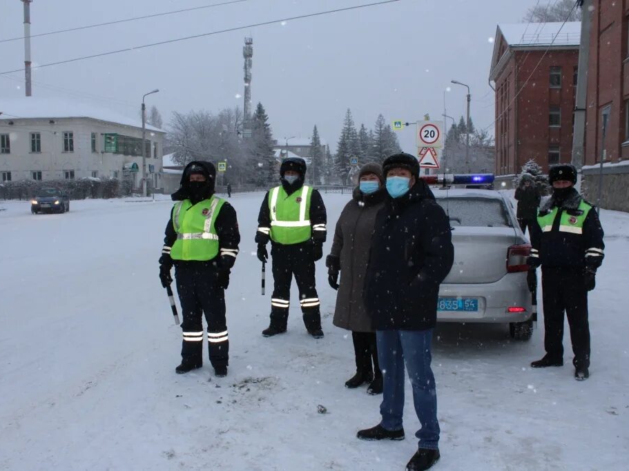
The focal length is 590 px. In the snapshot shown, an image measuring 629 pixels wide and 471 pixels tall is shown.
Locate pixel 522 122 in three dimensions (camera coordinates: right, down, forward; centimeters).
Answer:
(1596, -870, 4558)

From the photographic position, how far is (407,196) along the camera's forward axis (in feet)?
11.8

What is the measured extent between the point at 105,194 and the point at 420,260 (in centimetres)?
5158

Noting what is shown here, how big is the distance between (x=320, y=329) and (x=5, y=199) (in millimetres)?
46687

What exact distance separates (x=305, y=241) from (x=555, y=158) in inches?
1733

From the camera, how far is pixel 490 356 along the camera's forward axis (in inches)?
232

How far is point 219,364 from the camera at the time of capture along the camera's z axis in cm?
519

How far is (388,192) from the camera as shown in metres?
3.70

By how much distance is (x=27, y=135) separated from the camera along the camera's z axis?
5721 cm

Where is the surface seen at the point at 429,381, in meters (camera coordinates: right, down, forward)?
(0.70, 0.89, 3.58)

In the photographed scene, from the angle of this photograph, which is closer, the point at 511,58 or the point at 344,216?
the point at 344,216

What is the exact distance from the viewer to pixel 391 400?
3881 millimetres

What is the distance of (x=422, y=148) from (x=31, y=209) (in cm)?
2452

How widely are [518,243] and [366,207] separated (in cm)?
183

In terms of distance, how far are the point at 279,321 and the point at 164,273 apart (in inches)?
66.5

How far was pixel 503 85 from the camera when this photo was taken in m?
52.4

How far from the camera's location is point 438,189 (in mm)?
7097

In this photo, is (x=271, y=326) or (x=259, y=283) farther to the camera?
(x=259, y=283)

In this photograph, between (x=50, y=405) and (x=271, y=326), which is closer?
(x=50, y=405)

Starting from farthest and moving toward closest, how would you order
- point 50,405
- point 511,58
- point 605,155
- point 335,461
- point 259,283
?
1. point 511,58
2. point 605,155
3. point 259,283
4. point 50,405
5. point 335,461

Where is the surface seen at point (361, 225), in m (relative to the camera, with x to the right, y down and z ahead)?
(0.37, -0.08, 4.68)

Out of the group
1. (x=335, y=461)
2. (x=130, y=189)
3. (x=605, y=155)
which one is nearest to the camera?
(x=335, y=461)

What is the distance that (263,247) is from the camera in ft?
21.2
